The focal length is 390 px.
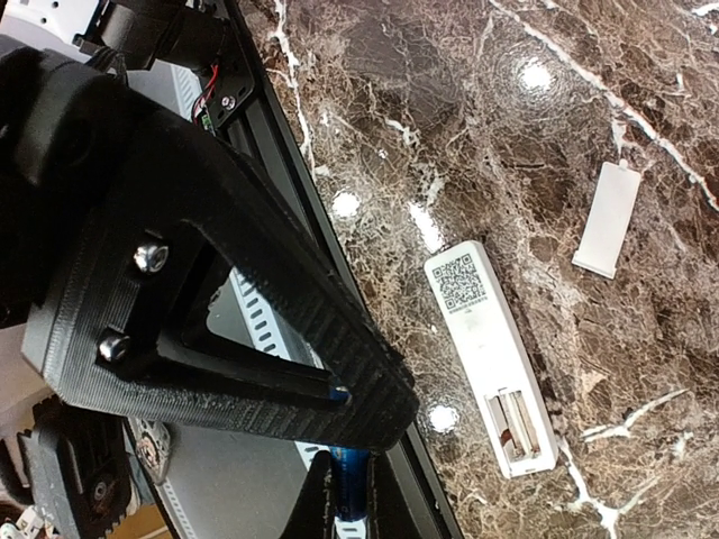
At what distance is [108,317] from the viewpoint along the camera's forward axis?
0.214ft

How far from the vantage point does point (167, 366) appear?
78 millimetres

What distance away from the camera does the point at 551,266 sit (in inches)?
8.00

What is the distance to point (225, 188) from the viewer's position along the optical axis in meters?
0.064

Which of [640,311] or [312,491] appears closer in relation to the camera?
[312,491]

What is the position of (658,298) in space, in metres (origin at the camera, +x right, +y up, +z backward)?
(0.173, -0.015, -0.167)

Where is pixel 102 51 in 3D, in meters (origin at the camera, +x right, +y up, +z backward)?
(-0.209, 0.186, -0.243)

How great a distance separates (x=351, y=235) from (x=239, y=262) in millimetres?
214

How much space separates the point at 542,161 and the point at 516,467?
0.609 ft

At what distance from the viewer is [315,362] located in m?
0.302

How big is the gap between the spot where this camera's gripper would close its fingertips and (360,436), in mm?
22

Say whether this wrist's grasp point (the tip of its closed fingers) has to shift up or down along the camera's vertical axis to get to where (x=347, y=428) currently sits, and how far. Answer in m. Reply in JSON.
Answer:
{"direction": "up", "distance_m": 0.018}

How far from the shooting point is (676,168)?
0.508ft

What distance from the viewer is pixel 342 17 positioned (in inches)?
10.59

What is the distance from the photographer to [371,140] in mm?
264

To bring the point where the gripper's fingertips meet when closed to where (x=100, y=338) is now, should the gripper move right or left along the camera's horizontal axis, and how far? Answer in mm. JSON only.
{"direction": "left", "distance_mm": 50}

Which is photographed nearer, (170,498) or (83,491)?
(83,491)

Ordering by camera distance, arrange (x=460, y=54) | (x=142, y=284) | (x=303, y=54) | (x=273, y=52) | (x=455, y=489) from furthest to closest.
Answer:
1. (x=273, y=52)
2. (x=303, y=54)
3. (x=455, y=489)
4. (x=460, y=54)
5. (x=142, y=284)

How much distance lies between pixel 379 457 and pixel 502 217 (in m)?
0.175

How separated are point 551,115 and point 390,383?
0.651 ft

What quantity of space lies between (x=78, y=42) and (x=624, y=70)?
0.402m

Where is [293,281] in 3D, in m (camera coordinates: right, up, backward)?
(-0.010, -0.002, -0.071)

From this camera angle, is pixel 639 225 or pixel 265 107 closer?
pixel 639 225

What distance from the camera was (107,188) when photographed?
2.31 inches

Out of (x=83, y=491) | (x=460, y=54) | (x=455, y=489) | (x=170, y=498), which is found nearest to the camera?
(x=83, y=491)

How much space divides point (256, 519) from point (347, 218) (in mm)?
359

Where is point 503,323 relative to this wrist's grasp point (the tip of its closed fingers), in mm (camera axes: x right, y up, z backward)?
(86, 22, -108)
